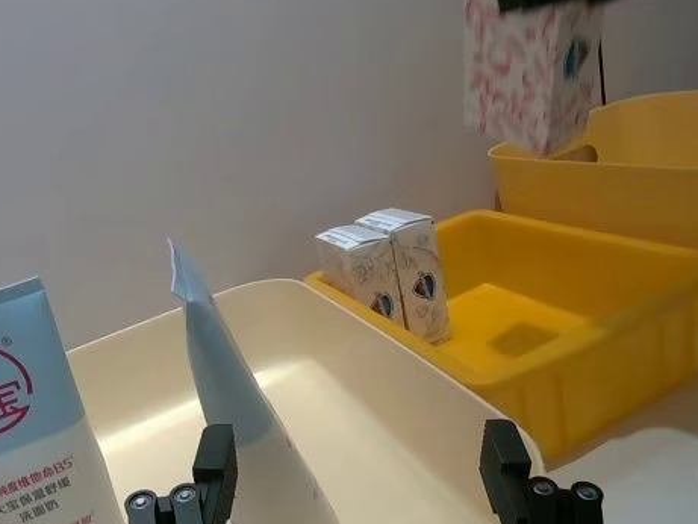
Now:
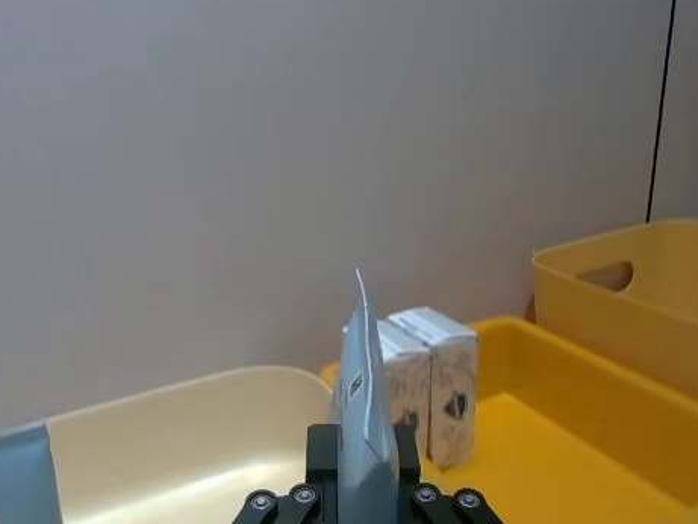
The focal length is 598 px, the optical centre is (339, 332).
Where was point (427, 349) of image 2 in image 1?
[387, 235]
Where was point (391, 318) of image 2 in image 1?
[358, 221]
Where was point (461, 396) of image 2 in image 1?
[427, 276]
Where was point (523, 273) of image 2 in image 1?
[486, 170]
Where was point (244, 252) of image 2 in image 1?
[219, 180]
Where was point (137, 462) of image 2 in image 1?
[156, 379]
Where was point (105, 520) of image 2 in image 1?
[137, 430]
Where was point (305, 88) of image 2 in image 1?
[245, 24]
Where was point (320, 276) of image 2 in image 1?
[291, 194]
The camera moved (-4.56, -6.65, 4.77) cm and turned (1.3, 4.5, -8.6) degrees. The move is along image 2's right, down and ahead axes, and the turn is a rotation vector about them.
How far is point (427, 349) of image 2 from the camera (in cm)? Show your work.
Match in image 1: (387, 235)
Lens distortion: small
With the camera's turn undone = (387, 235) rotated by (-1.3, -4.5, 8.6) degrees = (353, 254)
Shift in y = 254 - 349 = -95 px
Pixels from centre = 254 - 332 = -78 px
Depth = (focal length × move down - pixels from centre × move ahead) / shift = (598 × (-6.65) - (-78) × 4.77) / (-95) = (-3976.7 - (-372.06)) / (-95) = -3604.64 / (-95) = 37.9 cm
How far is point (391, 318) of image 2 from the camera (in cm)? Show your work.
Match in image 1: (358, 221)
Lens distortion: small
With the camera's turn undone = (358, 221) rotated by (-1.3, -4.5, 8.6) degrees = (327, 236)
Shift in y = 236 - 318 = -82 px
Pixels from centre = 236 - 332 = -96 px
Depth = (focal length × move down - pixels from centre × move ahead) / shift = (598 × (-6.65) - (-96) × 4.77) / (-82) = (-3976.7 - (-457.92)) / (-82) = -3518.78 / (-82) = 42.9 cm
